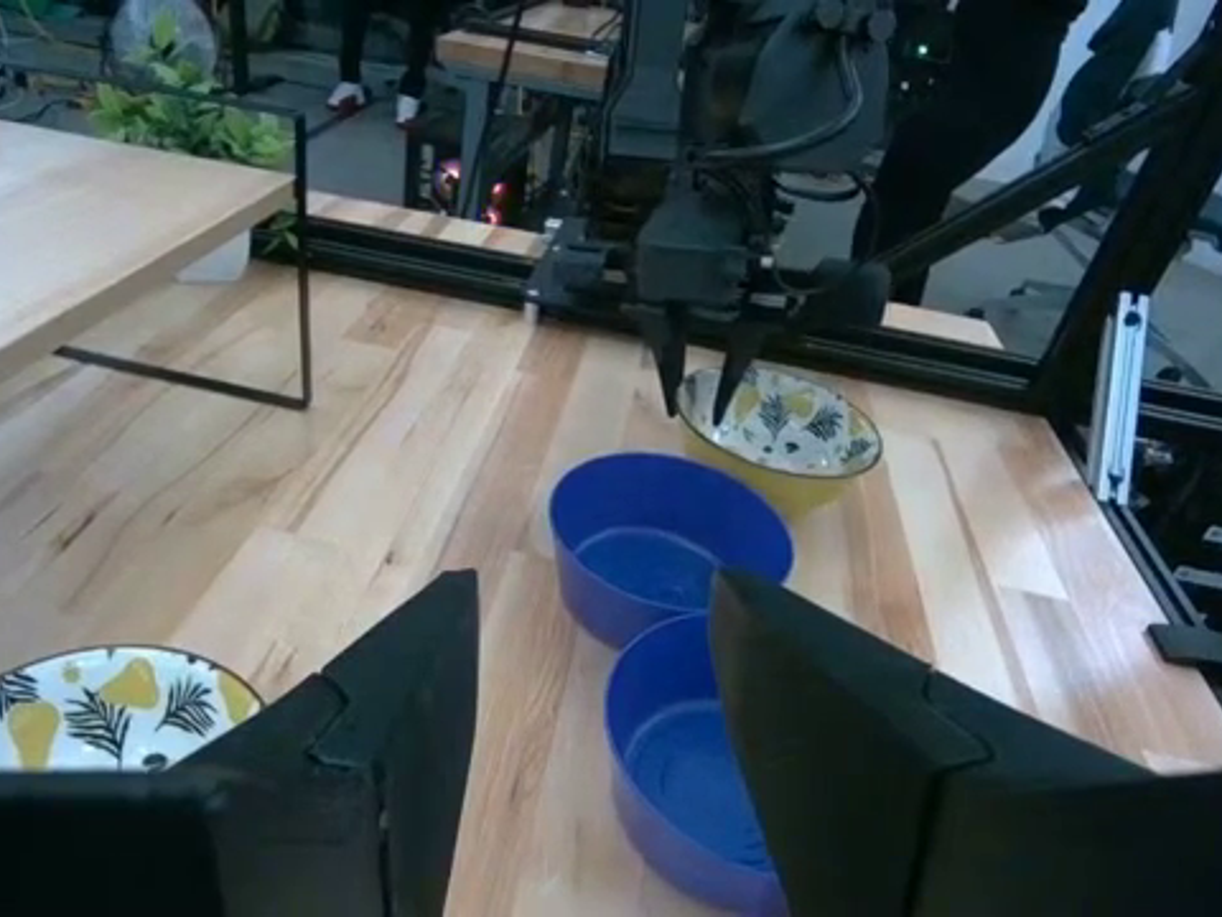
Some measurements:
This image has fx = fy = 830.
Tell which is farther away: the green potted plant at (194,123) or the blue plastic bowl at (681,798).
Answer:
green potted plant
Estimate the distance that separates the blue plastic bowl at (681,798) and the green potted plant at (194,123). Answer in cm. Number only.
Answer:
48.6
